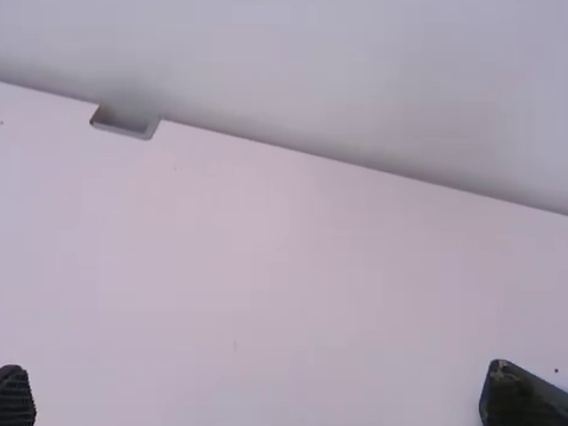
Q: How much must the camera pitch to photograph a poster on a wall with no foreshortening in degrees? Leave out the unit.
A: 54
